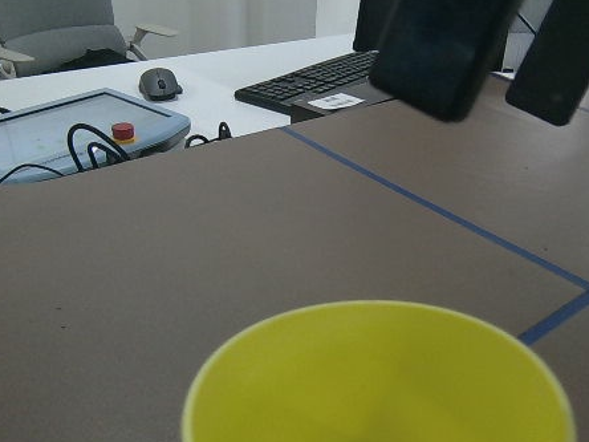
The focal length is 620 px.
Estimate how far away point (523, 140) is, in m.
0.731
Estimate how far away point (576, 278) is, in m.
0.480
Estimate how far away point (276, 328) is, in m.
0.147
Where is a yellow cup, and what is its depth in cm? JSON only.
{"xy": [354, 421], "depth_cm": 15.6}
